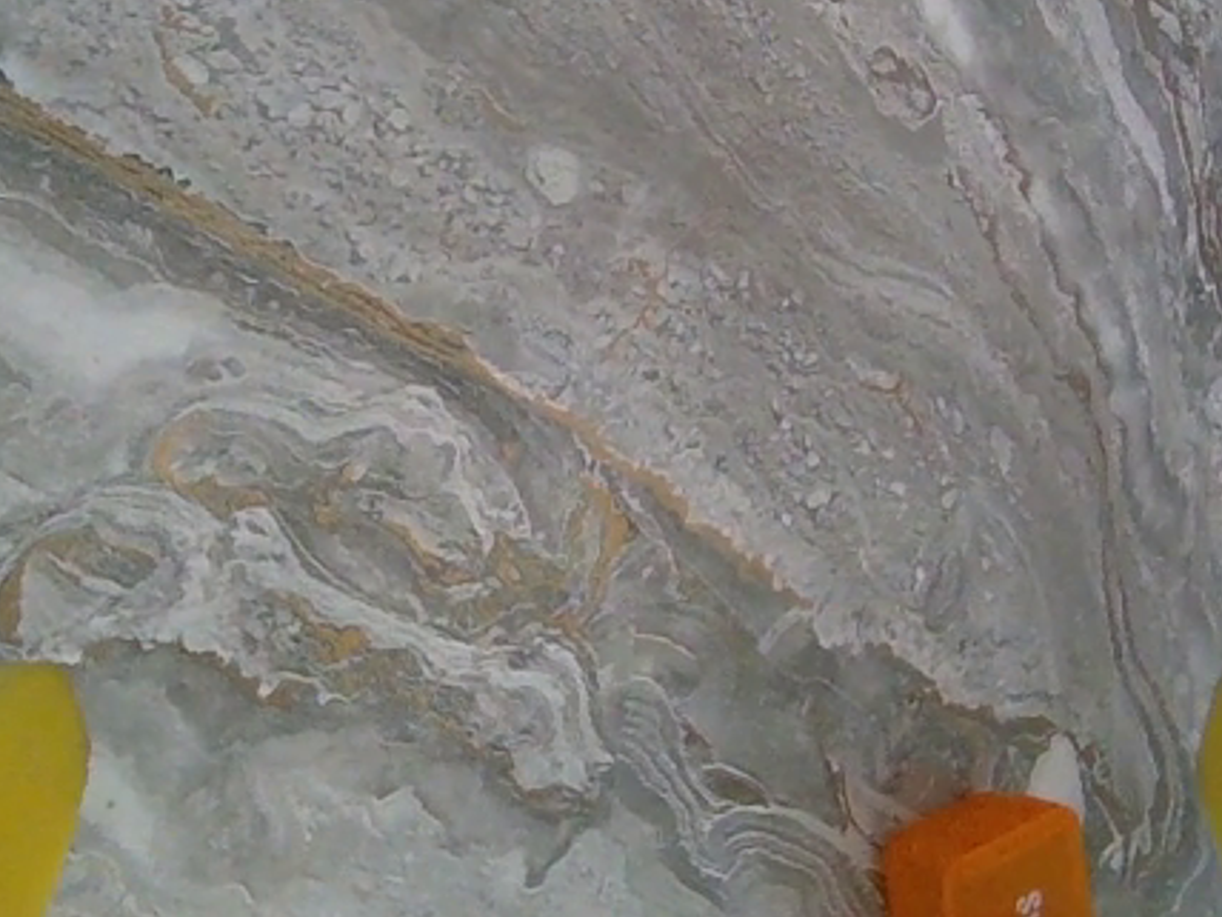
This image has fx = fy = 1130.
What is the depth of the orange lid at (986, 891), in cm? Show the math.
Actual size ≈ 4.1 cm
Endpoints: (880, 891), (1089, 891)
Size in pixels = 1089 − 880 = 209 px
Depth = focal length × actual size / size in pixels = 1130 × 4.1 / 209 = 22.2 cm
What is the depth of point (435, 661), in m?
0.174
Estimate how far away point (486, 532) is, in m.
0.182
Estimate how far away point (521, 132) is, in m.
0.194
